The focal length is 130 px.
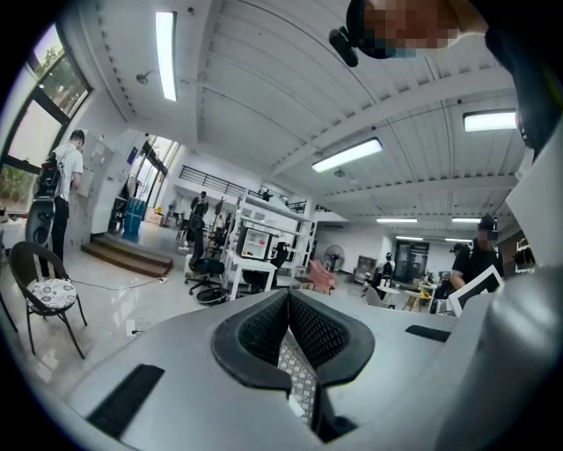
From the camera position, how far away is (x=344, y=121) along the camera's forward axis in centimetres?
141.8

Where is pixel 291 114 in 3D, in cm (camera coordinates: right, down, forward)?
(11.1, -155.0, 156.5)

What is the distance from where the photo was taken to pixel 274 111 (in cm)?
155.0

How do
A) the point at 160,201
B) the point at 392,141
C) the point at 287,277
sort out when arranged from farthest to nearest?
the point at 160,201 → the point at 287,277 → the point at 392,141

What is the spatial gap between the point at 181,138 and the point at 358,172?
3.837 metres

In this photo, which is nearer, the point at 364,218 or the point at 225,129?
the point at 225,129

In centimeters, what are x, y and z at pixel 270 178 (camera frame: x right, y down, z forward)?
(-34.0, -119.0, 330.6)

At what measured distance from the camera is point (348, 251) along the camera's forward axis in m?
5.477

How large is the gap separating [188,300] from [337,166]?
11.377 feet

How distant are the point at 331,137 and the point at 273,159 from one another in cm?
156.4

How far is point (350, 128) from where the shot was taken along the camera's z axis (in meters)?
1.373

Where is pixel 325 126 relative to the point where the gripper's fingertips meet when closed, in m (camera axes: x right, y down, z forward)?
(0.603, -1.476, 1.513)

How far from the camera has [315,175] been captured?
10.225 feet

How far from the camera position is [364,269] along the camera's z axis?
511.1cm

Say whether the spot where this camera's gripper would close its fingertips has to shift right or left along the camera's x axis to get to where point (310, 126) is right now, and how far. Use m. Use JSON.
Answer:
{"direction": "right", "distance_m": 0.384}

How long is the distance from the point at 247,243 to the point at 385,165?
277.5cm

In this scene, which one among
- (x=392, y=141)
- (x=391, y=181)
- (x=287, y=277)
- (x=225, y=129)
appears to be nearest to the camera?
(x=392, y=141)

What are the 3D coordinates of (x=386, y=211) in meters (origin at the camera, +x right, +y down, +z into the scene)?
(3.513, -0.434, 3.873)

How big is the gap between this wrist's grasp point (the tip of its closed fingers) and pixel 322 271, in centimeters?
349.4

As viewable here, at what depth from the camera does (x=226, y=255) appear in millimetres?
2285

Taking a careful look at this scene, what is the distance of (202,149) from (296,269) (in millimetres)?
3617

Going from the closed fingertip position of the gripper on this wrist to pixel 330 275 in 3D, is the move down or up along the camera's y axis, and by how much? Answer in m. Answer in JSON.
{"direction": "down", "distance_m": 1.241}

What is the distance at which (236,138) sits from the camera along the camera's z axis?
7.640 feet

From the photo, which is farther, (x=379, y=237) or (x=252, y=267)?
(x=379, y=237)

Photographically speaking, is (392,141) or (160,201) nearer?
(392,141)

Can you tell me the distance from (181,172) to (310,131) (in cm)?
635.9

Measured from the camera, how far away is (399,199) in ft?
9.372
